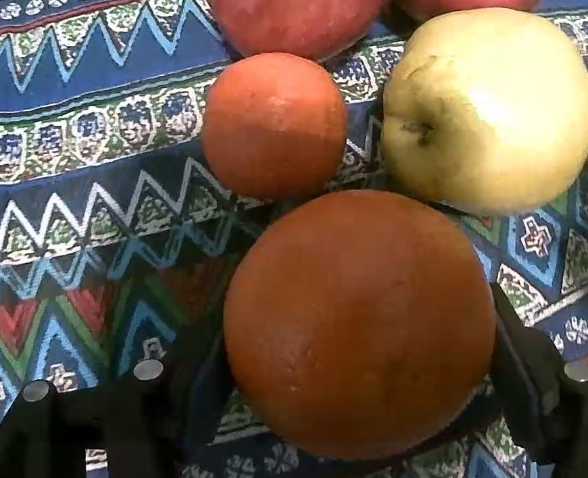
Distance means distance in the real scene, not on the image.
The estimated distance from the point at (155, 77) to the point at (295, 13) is seven centimetres.
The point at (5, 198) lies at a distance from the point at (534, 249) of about twenty centimetres.
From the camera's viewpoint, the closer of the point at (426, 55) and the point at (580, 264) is the point at (426, 55).
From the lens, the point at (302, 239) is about eight centimetres away.
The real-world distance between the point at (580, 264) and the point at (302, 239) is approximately twelve centimetres.
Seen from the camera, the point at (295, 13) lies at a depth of eleven centimetres.
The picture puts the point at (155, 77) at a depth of fifteen centimetres.
